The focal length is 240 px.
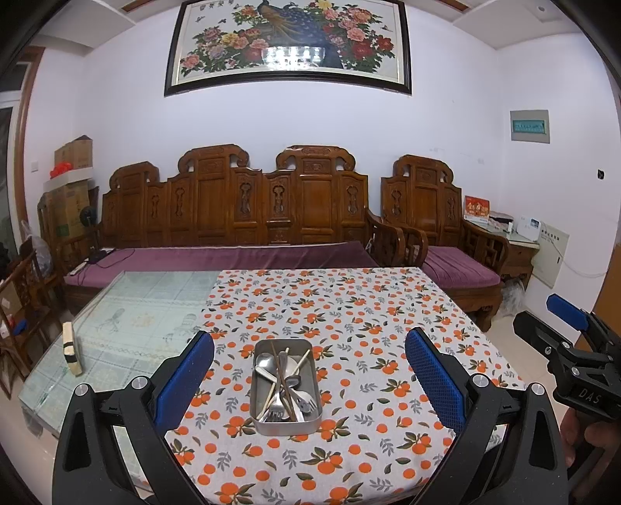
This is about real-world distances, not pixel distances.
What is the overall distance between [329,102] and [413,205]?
928mm

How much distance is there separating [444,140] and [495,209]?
30.20 inches

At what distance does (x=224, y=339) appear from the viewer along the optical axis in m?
0.561

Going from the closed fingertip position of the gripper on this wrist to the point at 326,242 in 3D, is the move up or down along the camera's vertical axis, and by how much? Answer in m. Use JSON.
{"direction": "up", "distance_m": 0.175}

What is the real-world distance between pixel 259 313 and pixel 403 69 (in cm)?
185.8

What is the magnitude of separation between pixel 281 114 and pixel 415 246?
3.846ft

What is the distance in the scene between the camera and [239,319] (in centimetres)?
64.0

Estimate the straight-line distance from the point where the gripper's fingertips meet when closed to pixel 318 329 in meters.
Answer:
0.501

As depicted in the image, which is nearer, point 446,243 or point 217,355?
point 217,355

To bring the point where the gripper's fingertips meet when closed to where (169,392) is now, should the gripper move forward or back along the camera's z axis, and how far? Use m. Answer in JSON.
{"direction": "back", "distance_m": 0.065}

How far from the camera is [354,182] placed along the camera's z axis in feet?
4.943

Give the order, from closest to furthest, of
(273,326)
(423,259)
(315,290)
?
(273,326) < (315,290) < (423,259)

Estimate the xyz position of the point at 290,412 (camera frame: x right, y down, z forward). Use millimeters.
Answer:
(-33, 259, 360)

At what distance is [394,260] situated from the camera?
107.2 centimetres

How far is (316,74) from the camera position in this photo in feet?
4.064

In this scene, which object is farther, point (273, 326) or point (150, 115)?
point (150, 115)

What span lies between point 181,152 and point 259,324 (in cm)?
144.0

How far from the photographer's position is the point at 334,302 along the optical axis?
736 millimetres

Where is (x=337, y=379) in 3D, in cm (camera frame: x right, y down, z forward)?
(5.9, 24.2, 46.1)

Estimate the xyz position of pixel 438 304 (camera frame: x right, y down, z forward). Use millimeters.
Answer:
(436, 136, 718)

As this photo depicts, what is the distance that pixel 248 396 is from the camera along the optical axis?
16.14 inches

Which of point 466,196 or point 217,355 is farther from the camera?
point 466,196

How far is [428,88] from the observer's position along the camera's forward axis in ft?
4.198

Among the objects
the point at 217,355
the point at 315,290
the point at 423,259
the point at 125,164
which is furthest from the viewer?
the point at 125,164

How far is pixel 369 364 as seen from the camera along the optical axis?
49.8 cm

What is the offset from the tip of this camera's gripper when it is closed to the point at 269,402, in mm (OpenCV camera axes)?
(-76, 223, 257)

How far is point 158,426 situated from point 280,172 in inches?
61.49
